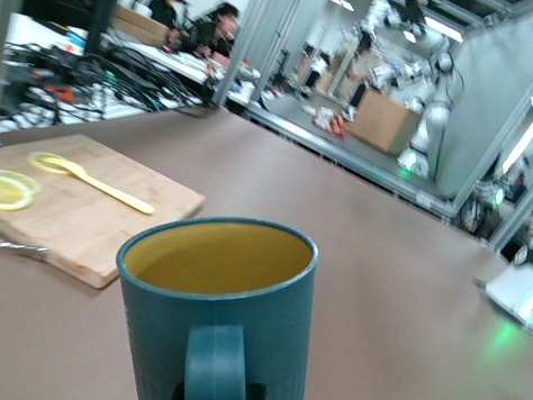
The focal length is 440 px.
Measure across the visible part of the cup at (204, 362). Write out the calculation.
Actual size ≈ 6.3 cm
Edges: (133, 362), (306, 362)
Size in the image = 306 − 133 = 173 px
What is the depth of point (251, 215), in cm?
79.8
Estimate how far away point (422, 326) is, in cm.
69.0
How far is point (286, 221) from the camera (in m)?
0.85
